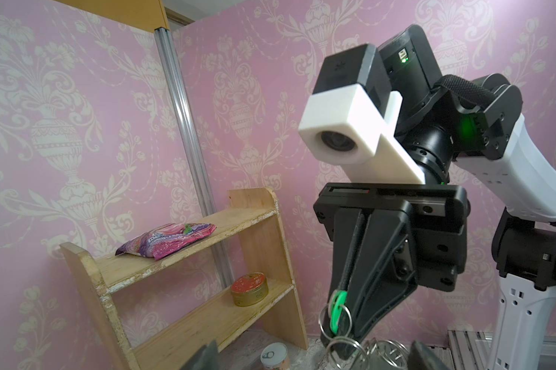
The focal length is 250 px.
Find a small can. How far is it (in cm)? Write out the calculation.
Location: (249, 289)
Opposite edges: (231, 295), (266, 283)
Size in pixels = √((266 - 231)² + (295 - 283)²) = 37 px
Real size ≈ 9.4 cm
Distance from the camera = focal length × real size / size in pixels = 250 × 9.4 / 37 = 63.5 cm
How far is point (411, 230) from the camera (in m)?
0.16
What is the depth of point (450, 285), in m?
0.17
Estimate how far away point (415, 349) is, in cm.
8.9
